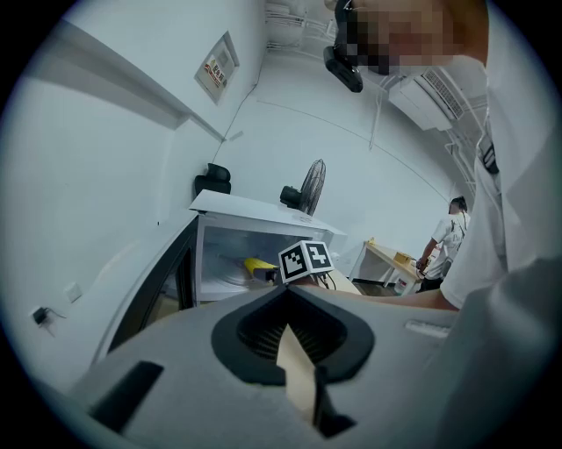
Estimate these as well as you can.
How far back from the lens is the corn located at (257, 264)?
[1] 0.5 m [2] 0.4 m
[2] 0.4 m
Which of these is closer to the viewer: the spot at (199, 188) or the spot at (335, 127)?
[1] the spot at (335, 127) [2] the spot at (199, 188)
[2] the spot at (199, 188)
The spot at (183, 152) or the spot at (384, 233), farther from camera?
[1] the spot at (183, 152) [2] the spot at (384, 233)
[2] the spot at (384, 233)
